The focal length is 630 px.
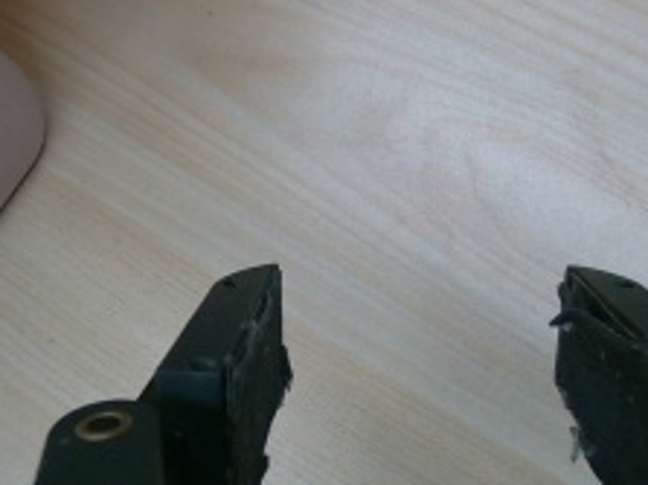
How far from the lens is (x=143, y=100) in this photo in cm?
19.8

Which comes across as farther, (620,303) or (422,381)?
(422,381)

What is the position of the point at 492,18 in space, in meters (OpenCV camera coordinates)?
(0.052, -0.068, 0.192)

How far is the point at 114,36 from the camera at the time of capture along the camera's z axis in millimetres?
205

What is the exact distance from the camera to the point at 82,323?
0.184 m

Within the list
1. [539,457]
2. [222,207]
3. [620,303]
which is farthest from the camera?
[222,207]

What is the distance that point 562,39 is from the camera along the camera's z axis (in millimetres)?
188

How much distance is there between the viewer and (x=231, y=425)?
7.3 cm

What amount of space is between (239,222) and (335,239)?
2.8 centimetres

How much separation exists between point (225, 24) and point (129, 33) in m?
0.030

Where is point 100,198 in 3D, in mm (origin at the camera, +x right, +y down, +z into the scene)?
(-66, -13, 192)

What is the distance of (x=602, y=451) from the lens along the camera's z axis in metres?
0.083

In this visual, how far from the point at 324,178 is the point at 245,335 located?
11.0 cm

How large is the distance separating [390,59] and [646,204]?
8.6 cm

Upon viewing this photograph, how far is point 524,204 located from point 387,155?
0.137 feet

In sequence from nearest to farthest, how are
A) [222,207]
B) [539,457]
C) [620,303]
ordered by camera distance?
[620,303], [539,457], [222,207]

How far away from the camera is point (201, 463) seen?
0.074 m

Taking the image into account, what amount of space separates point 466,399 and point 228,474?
10.6cm

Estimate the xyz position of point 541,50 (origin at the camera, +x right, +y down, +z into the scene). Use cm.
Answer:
(6.6, -5.7, 18.7)

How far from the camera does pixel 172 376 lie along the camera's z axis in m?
0.072

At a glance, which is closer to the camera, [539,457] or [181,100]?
[539,457]

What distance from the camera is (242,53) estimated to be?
0.651 feet

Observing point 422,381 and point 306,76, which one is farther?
point 306,76
